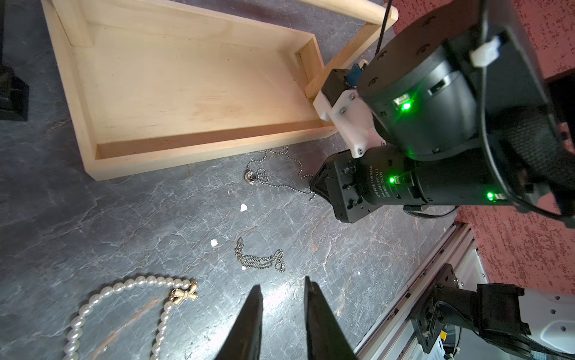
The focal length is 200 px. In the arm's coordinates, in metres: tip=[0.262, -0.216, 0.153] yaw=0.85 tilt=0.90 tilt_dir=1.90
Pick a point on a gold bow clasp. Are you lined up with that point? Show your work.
Gold bow clasp: pixel (178, 295)
Going straight down, the gripper lands at: (211, 264)
Error right in the picture ≈ -0.028 m
Error up in the picture ≈ -0.022 m
Picture right, in the arm's axes = (cos(yaw), sin(yaw)) = (cos(0.85), sin(0.85)) = (0.660, 0.751)
Picture up, in the arm's axes = (-sin(yaw), cos(yaw)) = (-0.751, 0.660)
Move = error right × picture right + error up × picture up = -0.028 × (0.660, 0.751) + (-0.022) × (-0.751, 0.660) = (-0.002, -0.036) m
Goal = tip + move = (0.262, -0.216) + (-0.002, -0.036) = (0.260, -0.252) m
Distance to move = √((-0.002)² + (-0.036)²) = 0.036 m
Lined up (within 0.02 m)? 0.036 ≥ 0.02, so no
